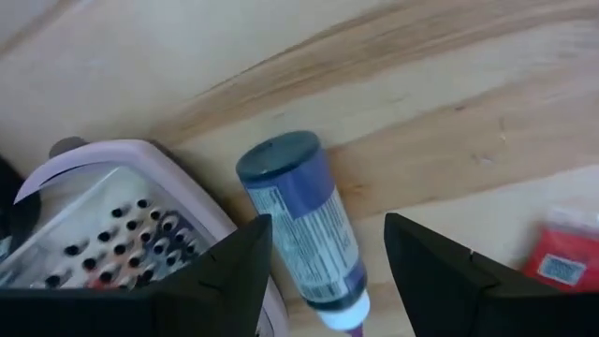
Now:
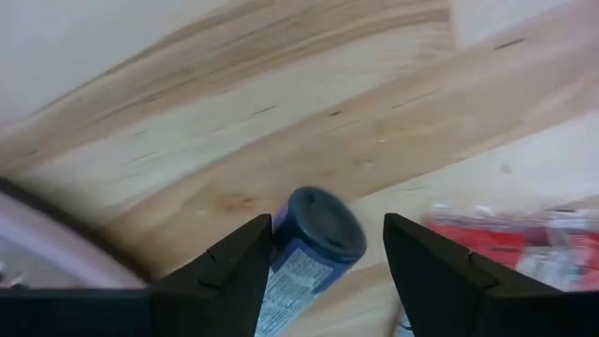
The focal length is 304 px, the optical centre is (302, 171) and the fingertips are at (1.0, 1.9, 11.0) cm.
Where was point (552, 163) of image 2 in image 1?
out of view
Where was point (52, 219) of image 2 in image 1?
[193, 180]
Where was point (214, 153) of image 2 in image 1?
[340, 139]
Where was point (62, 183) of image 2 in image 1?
[204, 156]
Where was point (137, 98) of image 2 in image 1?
[283, 85]
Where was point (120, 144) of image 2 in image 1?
[260, 125]
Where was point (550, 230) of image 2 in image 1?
out of view
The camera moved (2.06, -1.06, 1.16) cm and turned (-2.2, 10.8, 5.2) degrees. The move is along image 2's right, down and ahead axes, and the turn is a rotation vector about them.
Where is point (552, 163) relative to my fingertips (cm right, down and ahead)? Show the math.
Same point in image 1: out of view, so can't triangulate
Depth by eye ≈ 10.9 cm
Right of the camera = (x - centre x) * depth / focal length = (552 - 302) * 10.9 / 304 = 9.0 cm
Down from the camera = (y - centre y) * depth / focal length = (163 - 171) * 10.9 / 304 = -0.3 cm
Offset = (right, down, depth) - fingertips = (9.0, -0.3, 10.9) - (1.0, 1.9, 11.0) = (8.0, -2.2, -0.1) cm
Between the fingers? no
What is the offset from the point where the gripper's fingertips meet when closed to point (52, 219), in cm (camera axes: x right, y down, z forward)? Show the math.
Same point in image 1: (193, 180)
Lens distortion: small
Without the rotation = (193, 180) rotated by (2.2, -10.8, -5.2) degrees = (124, 182)
Disparity in x = 124 - 52 = 72 px
Pixels from centre = 124 - 302 = -178 px
Depth = (focal length * move right - pixels from centre * move ahead) / disparity = (304 * 2.06 - (-178) * 1.16) / 72 = (626.24 - (-206.48)) / 72 = 832.72 / 72 = 11.6 cm
Right of the camera = (x - centre x) * depth / focal length = (52 - 302) * 11.6 / 304 = -9.5 cm
Down from the camera = (y - centre y) * depth / focal length = (219 - 171) * 11.6 / 304 = 1.8 cm
Offset = (right, down, depth) - fingertips = (-9.5, 1.8, 11.6) - (1.0, 1.9, 11.0) = (-10.5, -0.1, 0.6) cm
Between the fingers? no
